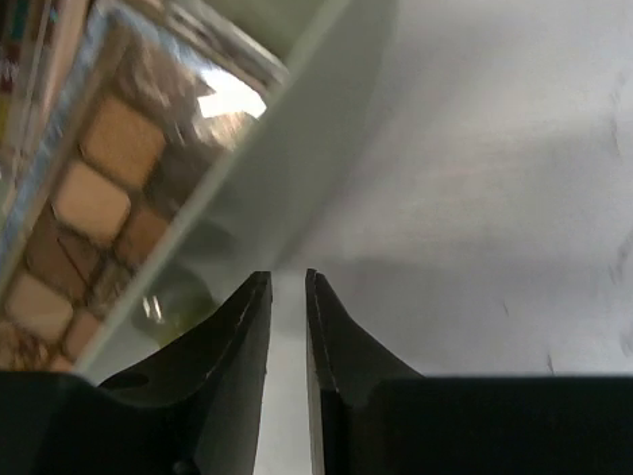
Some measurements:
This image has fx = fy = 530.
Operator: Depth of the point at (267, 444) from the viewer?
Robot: around 8.1 in
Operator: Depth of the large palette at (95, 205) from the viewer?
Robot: around 5.6 in
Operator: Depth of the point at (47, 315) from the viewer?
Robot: around 6.2 in
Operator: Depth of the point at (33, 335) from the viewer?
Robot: around 6.3 in
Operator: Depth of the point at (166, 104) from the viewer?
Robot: around 5.1 in
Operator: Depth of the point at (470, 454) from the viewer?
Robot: around 1.3 in
